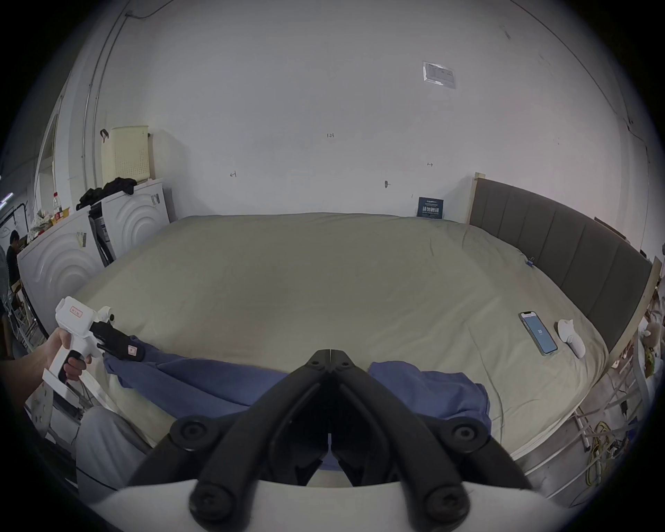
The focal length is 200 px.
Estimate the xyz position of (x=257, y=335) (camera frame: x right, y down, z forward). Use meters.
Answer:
(-0.142, 0.130, 0.340)

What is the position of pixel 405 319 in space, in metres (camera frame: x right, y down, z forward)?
(0.150, 0.110, 0.379)

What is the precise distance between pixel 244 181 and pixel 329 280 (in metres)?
1.02

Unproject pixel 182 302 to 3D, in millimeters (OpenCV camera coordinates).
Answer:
(-379, 92, 399)

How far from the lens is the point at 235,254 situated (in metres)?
0.63

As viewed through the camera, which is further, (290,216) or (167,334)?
(290,216)

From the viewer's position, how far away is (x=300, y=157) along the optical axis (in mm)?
1032

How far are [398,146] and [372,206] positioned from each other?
0.40m

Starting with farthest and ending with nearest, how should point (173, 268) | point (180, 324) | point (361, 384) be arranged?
point (173, 268) > point (180, 324) > point (361, 384)

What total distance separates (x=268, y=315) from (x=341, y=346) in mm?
165

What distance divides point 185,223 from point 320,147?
956 mm

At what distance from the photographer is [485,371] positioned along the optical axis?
249 millimetres

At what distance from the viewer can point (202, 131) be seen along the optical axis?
93.2cm

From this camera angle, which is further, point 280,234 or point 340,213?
point 340,213

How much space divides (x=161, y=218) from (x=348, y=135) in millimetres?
1391

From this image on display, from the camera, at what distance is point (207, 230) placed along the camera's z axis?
0.86 m

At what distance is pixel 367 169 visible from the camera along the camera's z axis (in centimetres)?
104.7

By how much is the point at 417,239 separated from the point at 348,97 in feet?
2.90

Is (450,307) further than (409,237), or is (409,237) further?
(409,237)

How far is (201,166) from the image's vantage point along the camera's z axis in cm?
105.7

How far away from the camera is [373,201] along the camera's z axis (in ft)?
3.73

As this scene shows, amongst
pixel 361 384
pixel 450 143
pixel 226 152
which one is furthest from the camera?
pixel 226 152

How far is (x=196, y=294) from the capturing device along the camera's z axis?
1.418 feet
